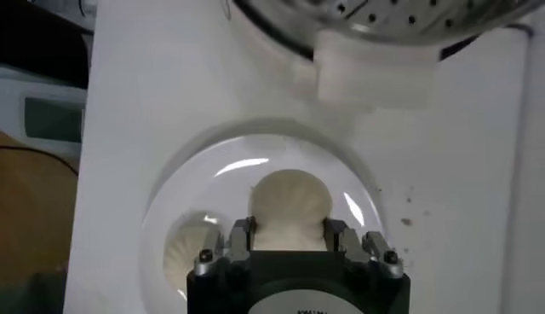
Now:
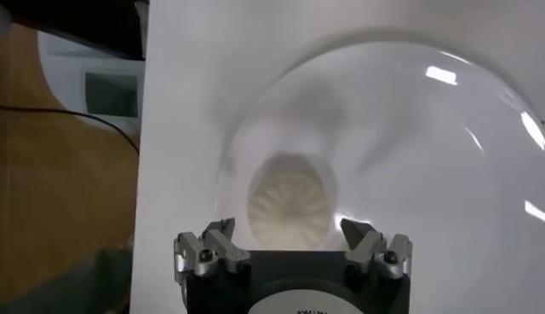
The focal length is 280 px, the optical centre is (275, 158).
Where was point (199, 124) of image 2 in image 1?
[128, 184]
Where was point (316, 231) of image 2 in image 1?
hidden
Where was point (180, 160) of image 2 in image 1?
[111, 214]
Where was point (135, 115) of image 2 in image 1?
[79, 141]
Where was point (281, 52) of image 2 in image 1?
[195, 132]
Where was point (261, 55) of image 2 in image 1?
[179, 133]
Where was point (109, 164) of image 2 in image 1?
[49, 184]
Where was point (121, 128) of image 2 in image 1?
[63, 152]
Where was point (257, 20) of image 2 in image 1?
[177, 105]
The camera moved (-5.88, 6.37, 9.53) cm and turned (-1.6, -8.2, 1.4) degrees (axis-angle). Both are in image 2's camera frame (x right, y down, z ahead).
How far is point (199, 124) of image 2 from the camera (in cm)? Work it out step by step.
In image 1: (128, 184)
Lens distortion: small
With the camera's turn undone = (128, 184) rotated by (1.6, 8.2, -1.4) degrees = (177, 178)
Parallax in y = 178 - 124 = 54 px
Pixels from centre = 178 - 158 = 20 px
Depth = (focal length * move down - pixels from centre * move ahead) / parallax = (280 * 6.37 - 20 * 9.53) / 54 = (1783.6 - 190.6) / 54 = 1593 / 54 = 29.5 cm
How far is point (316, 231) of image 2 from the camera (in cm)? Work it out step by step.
In image 1: hidden, so can't triangulate
Depth by eye: about 24.1 cm
